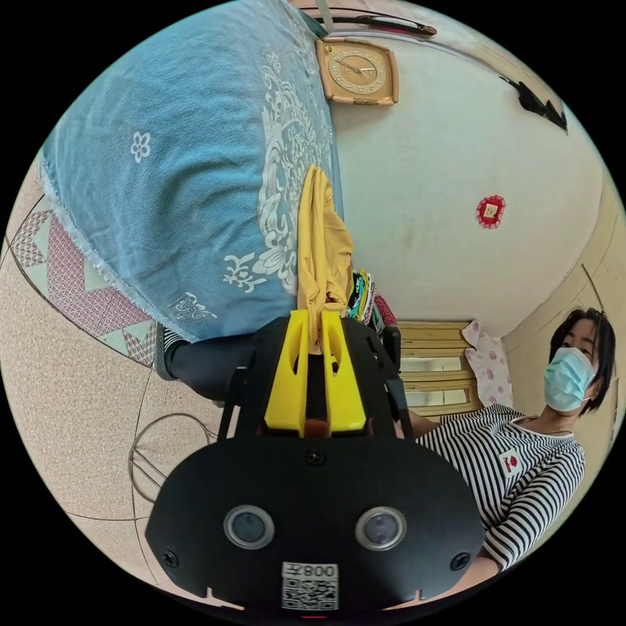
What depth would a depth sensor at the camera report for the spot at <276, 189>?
around 147 millimetres

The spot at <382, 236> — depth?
around 1179 millimetres

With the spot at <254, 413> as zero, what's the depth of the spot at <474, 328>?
around 1686 millimetres

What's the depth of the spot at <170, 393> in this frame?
around 511 millimetres

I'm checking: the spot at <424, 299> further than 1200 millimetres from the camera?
yes

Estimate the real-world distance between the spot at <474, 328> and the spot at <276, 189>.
around 2553 millimetres

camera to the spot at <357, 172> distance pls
around 824 millimetres

